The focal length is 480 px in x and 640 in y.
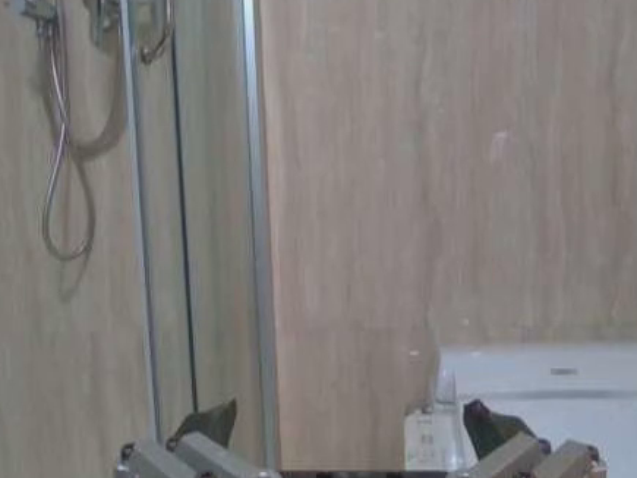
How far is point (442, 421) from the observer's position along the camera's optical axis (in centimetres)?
86.1

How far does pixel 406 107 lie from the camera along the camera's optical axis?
1.066 m

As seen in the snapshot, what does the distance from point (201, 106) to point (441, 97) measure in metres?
0.546

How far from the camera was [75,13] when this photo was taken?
45.45 inches

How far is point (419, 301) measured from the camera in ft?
3.592

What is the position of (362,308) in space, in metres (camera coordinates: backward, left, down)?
(-1.118, -0.104, 0.125)

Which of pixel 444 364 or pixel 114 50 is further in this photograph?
pixel 114 50

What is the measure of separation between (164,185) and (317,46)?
0.422m

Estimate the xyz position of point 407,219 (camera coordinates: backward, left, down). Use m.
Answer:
(-1.084, -0.204, -0.032)

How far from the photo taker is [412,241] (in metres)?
1.086

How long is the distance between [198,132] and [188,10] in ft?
0.662

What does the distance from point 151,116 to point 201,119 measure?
0.120 meters

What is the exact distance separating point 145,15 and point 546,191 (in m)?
0.909

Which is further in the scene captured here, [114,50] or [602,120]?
[114,50]

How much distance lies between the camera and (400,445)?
1120 millimetres

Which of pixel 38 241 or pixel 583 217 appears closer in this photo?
pixel 583 217

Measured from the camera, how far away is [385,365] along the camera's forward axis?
1.119 meters

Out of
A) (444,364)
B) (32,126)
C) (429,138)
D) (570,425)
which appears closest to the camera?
(570,425)

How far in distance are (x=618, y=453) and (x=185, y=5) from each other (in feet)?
3.379

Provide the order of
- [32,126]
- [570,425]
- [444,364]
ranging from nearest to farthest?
[570,425] < [444,364] < [32,126]

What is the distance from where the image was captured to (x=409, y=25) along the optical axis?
1058 millimetres

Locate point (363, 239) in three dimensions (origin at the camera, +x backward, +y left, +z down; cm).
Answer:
(-110.4, -10.5, 0.3)

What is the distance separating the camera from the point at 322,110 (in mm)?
1103
